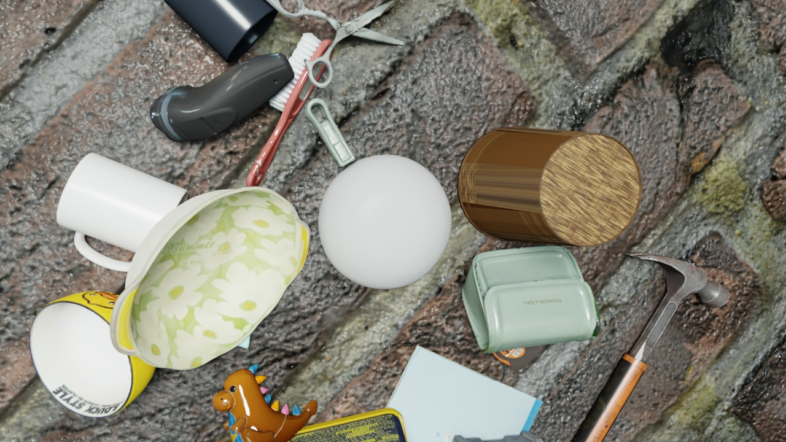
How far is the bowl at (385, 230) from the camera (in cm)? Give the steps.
Edges: (385, 154), (385, 289)
Actual size parallel to the image plane ≈ 14.5 cm
Size in pixels = 289 − 154 = 135 px
Focal length ≈ 560 px
Depth = focal length × actual size ÷ size in pixels = 560 × 14.5 ÷ 135 = 60.1 cm
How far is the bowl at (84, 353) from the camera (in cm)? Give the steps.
Edges: (58, 298), (117, 412)
Actual size parallel to the image plane ≈ 12.2 cm
Size in pixels = √((117 − 58)² + (412 − 298)²) = 128 px
Depth = focal length × actual size ÷ size in pixels = 560 × 12.2 ÷ 128 = 53.4 cm
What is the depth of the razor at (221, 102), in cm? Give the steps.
Edges: (154, 125), (293, 73)
Actual size parallel to the image plane ≈ 14.4 cm
Size in pixels = √((293 − 154)² + (125 − 73)²) = 148 px
Depth = focal length × actual size ÷ size in pixels = 560 × 14.4 ÷ 148 = 54.5 cm
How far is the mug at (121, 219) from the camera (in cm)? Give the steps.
Edges: (76, 166), (177, 206)
Actual size parallel to the image plane ≈ 10.4 cm
Size in pixels = √((177 − 76)² + (206 − 166)²) = 109 px
Depth = focal length × actual size ÷ size in pixels = 560 × 10.4 ÷ 109 = 53.4 cm
